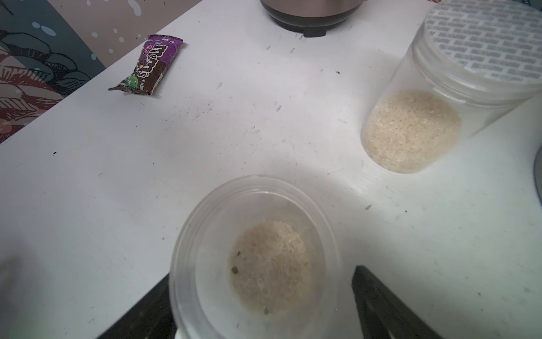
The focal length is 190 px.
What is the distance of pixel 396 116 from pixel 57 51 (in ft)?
1.639

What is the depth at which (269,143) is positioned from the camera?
238mm

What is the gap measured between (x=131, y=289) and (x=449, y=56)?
0.983 ft

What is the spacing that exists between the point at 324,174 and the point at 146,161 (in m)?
0.215

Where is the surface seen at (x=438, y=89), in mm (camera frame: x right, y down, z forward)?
(115, -50, 129)

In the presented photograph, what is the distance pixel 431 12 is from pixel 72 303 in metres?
0.370

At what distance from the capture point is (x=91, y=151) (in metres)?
0.243

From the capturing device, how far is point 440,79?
4.93 inches

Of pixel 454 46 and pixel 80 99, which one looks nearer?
pixel 454 46

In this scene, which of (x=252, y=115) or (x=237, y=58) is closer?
(x=252, y=115)

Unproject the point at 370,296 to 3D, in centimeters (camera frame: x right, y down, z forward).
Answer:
(4.2, 5.0, 7.9)

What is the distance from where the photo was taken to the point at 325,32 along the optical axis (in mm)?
321

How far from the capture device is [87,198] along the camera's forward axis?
0.708 ft

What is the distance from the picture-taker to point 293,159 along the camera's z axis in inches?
8.93

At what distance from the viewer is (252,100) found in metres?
0.269

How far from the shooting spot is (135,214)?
0.206 metres

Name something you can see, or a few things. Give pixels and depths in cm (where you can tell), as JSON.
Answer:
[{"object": "white table", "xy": [88, 205], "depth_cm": 21.2}, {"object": "open narrow jar", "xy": [187, 234]}]

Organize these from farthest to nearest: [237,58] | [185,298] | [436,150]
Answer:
[237,58] > [436,150] > [185,298]
